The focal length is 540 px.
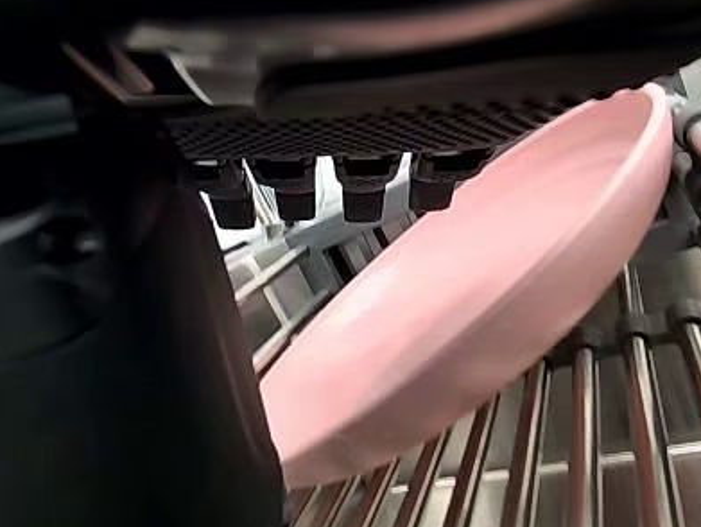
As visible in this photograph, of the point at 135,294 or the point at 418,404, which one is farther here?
the point at 418,404

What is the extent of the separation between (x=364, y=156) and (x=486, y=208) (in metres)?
0.226

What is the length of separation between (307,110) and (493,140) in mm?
30

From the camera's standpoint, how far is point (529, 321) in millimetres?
128

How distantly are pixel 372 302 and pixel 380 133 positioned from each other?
246mm

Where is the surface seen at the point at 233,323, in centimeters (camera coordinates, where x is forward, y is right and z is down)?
(7.5, -1.6, 0.8)

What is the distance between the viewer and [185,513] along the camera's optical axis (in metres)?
0.068

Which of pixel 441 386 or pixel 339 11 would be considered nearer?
pixel 339 11

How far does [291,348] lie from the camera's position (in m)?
0.307

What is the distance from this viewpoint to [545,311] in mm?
129

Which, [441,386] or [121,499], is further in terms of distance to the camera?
[441,386]

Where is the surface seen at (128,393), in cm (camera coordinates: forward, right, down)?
(5.9, -2.5, 1.5)

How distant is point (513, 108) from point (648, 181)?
9.0cm

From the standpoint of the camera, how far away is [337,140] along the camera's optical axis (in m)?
0.080

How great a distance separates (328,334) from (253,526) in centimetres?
22.7

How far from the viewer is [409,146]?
84 millimetres

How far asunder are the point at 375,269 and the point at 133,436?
29.1 centimetres

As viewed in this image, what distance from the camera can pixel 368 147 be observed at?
84 mm

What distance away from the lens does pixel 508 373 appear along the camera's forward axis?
13.1 centimetres

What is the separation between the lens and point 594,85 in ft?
0.211

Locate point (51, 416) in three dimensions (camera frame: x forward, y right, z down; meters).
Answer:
(0.055, -0.032, 0.016)
